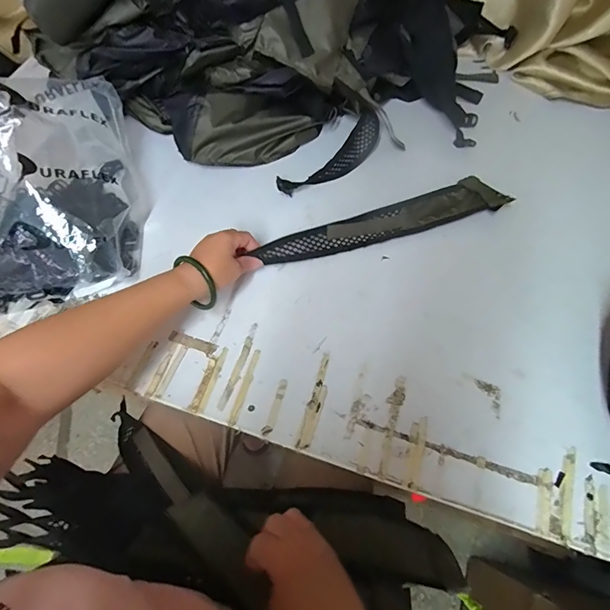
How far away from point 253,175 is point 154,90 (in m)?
0.225

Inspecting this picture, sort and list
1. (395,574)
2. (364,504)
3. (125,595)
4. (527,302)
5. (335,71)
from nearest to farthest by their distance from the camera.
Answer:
(125,595), (395,574), (364,504), (527,302), (335,71)

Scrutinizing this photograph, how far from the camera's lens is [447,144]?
2.146ft

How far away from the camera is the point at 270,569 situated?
333 millimetres

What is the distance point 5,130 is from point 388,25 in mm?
570

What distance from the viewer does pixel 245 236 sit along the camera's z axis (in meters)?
0.506

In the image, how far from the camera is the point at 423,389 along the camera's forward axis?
0.483 metres

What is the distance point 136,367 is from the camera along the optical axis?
0.506 m

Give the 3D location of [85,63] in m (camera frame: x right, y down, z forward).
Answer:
(-0.330, -0.364, 0.572)

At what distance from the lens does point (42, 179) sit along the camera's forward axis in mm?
585

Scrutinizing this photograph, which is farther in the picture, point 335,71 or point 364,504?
point 335,71

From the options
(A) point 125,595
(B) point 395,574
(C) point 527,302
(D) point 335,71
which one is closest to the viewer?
(A) point 125,595

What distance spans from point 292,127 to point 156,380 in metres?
0.449

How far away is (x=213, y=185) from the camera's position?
63.1 cm

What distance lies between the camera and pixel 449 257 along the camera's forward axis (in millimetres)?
551

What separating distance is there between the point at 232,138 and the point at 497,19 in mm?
568

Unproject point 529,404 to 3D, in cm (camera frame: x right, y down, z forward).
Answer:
(27.6, 12.3, 46.9)

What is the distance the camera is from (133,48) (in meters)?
0.573

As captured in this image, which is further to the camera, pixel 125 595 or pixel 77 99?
pixel 77 99

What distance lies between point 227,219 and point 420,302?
323mm

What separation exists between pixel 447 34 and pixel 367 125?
18.2 cm

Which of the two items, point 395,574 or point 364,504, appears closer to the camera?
point 395,574

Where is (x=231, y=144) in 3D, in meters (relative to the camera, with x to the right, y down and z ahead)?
(-0.119, -0.260, 0.617)
